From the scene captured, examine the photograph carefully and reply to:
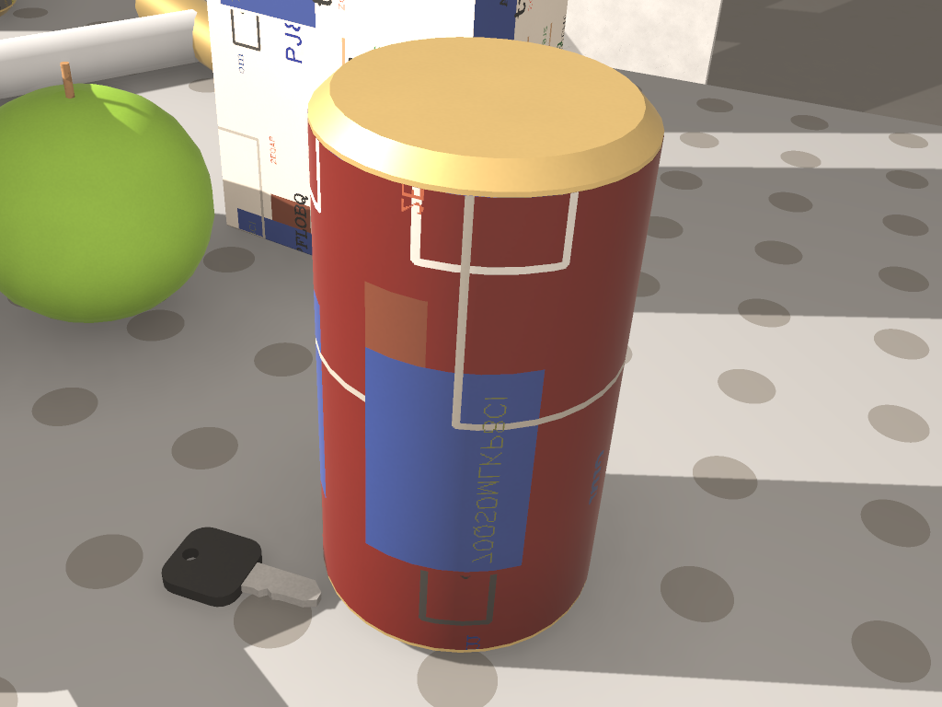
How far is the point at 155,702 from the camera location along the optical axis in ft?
0.738

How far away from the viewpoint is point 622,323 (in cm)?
20.3

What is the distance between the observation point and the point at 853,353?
348mm

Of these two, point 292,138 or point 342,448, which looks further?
point 292,138

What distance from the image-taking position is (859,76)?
3168 millimetres

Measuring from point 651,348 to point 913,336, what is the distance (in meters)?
0.093

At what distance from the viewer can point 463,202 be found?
17.0 centimetres

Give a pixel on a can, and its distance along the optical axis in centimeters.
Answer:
(472, 326), 18.4 centimeters

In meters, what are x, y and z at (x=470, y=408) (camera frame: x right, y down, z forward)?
(0.000, 0.010, 0.195)

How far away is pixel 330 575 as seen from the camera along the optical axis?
0.248 m

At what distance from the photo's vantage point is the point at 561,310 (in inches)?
7.33

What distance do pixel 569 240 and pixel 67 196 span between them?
6.86 inches

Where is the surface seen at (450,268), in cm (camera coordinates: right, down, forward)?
(-0.4, -1.4, 17.8)

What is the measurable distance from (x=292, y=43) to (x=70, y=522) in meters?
0.164

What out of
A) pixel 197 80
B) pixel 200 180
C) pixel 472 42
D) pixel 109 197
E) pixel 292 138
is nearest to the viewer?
pixel 472 42

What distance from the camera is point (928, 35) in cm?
353.3

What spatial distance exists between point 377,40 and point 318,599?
0.555ft

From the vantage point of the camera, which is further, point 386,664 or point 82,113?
point 82,113
